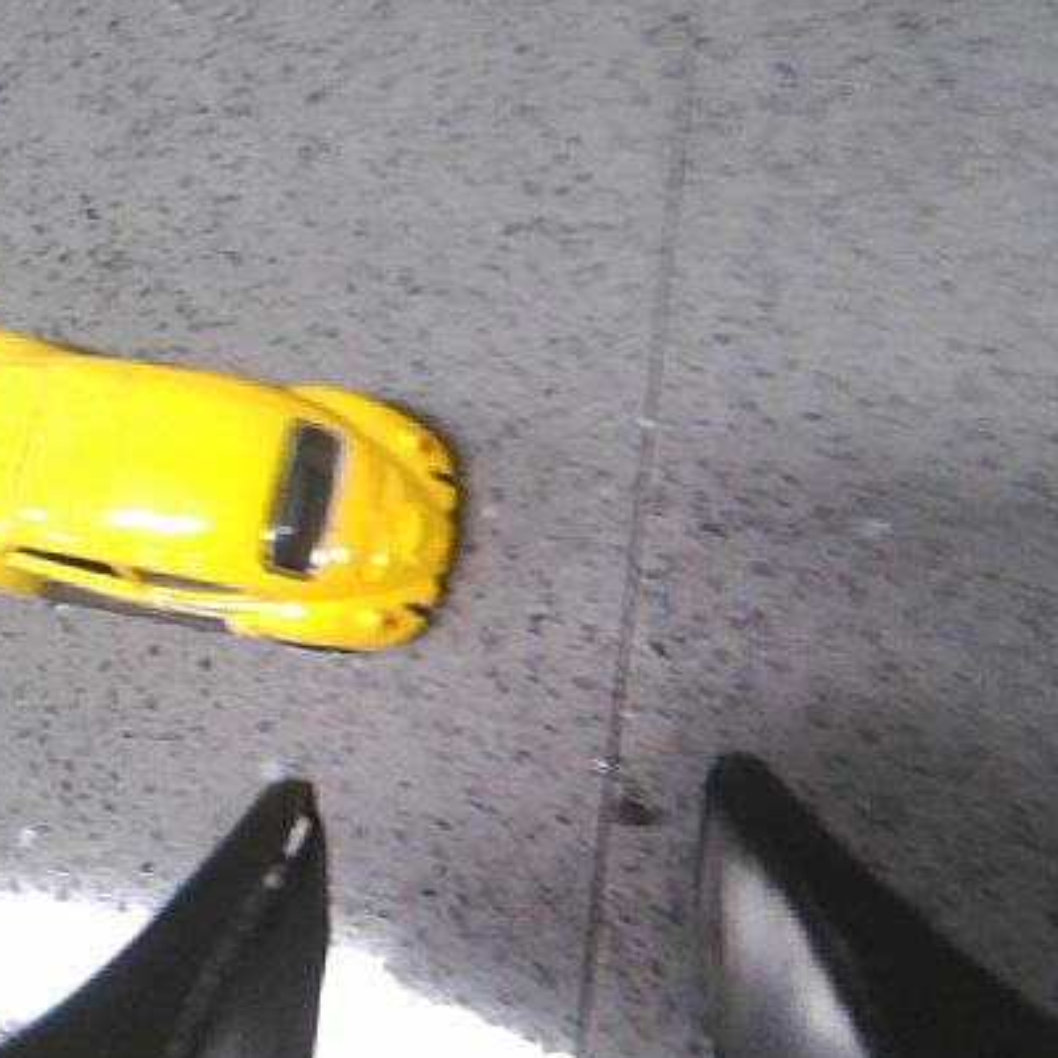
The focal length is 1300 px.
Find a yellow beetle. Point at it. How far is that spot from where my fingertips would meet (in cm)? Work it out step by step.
Where the fingertips would meet: pixel (538, 869), depth ≈ 11.7 cm
Yellow beetle: pixel (64, 474), depth ≈ 22.0 cm
Ahead = object depth - fingertip depth = 22.0 - 11.7 = 10.3 cm
Right of the fingertips ≈ -7.7 cm
Down from the fingertips ≈ -3.8 cm
Total distance = sqrt(ahead^2 + right^2 + down^2) = sqrt(10.3^2 + (-7.7)^2 + (-3.8)^2) = 13.4 cm
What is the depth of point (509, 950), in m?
0.229
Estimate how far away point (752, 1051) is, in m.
0.098
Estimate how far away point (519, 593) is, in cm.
24.3
